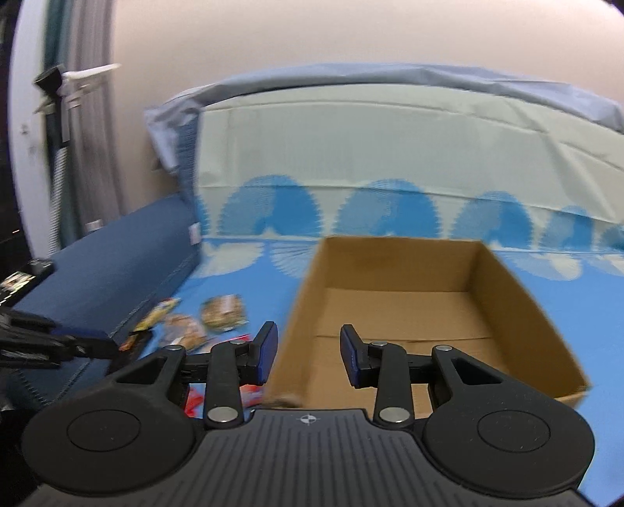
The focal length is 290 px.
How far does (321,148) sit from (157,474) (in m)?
0.717

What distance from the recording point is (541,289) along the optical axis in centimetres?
48.8

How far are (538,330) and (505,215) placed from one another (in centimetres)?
51.1

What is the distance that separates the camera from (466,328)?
395mm

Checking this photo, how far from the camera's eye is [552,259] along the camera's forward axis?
1.962 feet

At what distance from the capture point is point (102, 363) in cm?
35.7

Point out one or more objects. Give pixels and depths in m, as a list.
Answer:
- cardboard box [429, 308]: 0.451 m

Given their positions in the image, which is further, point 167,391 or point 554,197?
point 554,197

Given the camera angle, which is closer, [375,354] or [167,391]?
[167,391]

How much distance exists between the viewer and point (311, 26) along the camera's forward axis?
66.4 cm

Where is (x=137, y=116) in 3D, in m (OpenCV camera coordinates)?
(-0.638, -0.538, 0.844)

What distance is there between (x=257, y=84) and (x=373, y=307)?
0.631 m

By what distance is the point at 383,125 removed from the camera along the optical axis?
2.117 feet

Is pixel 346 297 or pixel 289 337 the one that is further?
pixel 346 297

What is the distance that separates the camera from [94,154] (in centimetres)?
78.5

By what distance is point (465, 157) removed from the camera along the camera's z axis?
632 millimetres

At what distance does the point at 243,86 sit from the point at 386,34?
456 mm

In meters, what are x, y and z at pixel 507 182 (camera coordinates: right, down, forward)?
(0.531, -0.209, 0.625)
